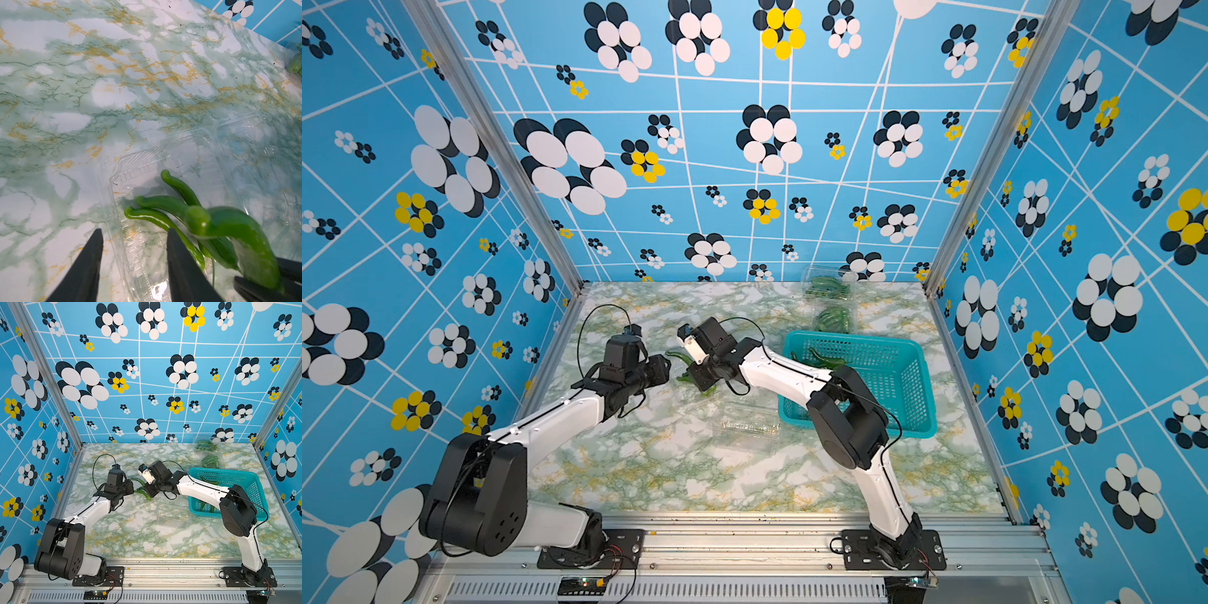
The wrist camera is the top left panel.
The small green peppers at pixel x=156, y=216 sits 10 cm from the gripper's fingertips.
